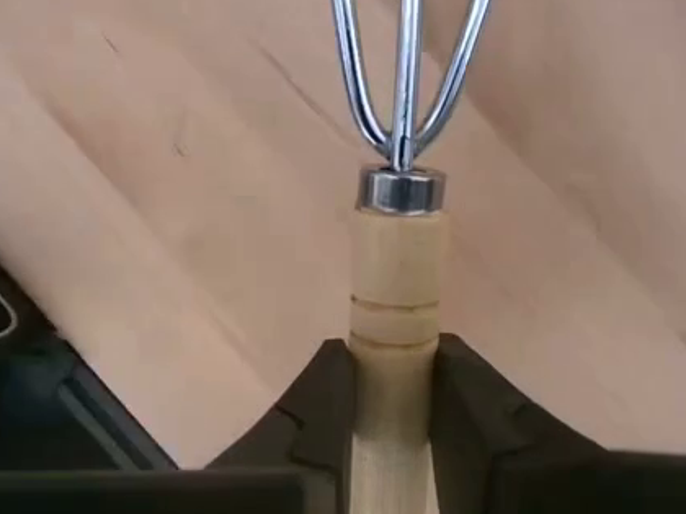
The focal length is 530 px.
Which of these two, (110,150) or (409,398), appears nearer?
(409,398)

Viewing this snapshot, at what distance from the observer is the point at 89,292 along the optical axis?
0.179 metres

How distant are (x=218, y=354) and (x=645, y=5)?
14.8 cm

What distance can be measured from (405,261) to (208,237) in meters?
0.088

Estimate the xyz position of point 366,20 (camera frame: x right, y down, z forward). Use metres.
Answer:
(0.006, -0.059, 0.133)

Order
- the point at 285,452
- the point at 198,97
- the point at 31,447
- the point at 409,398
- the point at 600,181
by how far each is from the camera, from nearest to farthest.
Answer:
the point at 285,452 → the point at 409,398 → the point at 600,181 → the point at 198,97 → the point at 31,447

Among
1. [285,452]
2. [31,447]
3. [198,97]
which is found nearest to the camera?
[285,452]

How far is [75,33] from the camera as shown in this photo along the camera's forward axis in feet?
0.514

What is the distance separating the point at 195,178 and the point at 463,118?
7.8cm

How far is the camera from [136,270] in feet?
0.561

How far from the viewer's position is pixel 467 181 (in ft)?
0.448

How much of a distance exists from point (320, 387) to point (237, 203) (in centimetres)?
8.8

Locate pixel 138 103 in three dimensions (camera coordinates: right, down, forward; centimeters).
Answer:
(-6.1, -4.6, 15.7)

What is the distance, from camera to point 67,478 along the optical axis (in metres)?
0.034

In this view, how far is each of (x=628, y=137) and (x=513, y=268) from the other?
40mm

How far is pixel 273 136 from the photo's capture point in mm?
148

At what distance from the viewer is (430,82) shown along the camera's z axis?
0.434 ft

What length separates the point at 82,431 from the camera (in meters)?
0.193

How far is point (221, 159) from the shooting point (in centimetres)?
15.4

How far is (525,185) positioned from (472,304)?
3.4cm

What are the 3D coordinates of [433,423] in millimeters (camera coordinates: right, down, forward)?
(14, 26, 82)

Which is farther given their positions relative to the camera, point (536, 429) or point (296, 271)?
point (296, 271)

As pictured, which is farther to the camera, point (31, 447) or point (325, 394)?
point (31, 447)
